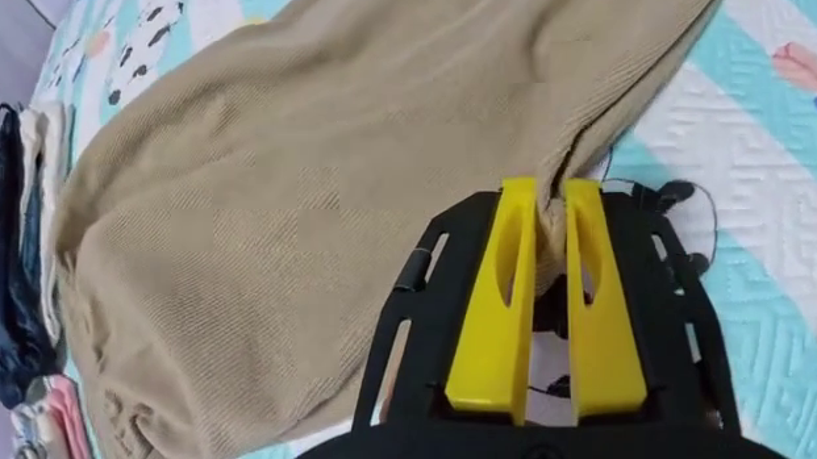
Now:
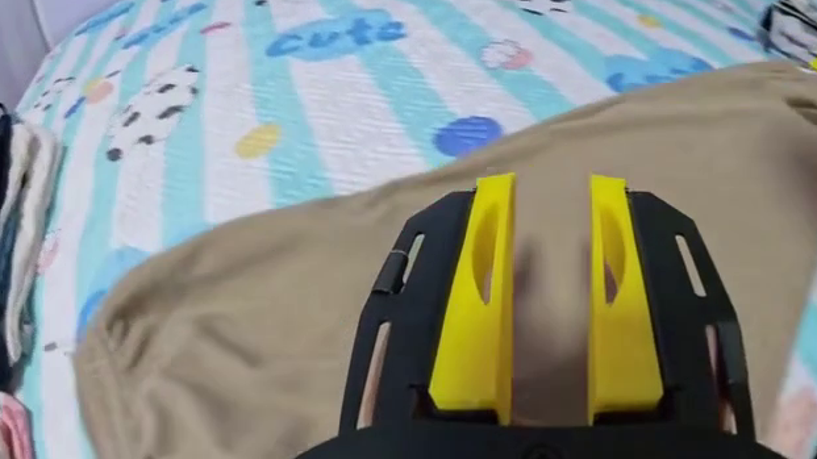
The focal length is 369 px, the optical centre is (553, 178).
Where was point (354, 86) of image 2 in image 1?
out of view
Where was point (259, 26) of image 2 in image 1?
out of view
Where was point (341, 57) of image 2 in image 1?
out of view
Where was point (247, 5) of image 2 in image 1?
out of view
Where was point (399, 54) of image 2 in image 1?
out of view
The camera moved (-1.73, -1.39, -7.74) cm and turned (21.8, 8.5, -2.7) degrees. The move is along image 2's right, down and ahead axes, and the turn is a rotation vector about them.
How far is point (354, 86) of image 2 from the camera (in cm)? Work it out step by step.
Same point in image 1: out of view, so can't triangulate
Estimated depth ≈ 44.5 cm
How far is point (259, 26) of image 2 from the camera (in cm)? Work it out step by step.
Same point in image 1: out of view, so can't triangulate
Estimated depth ≈ 53.3 cm
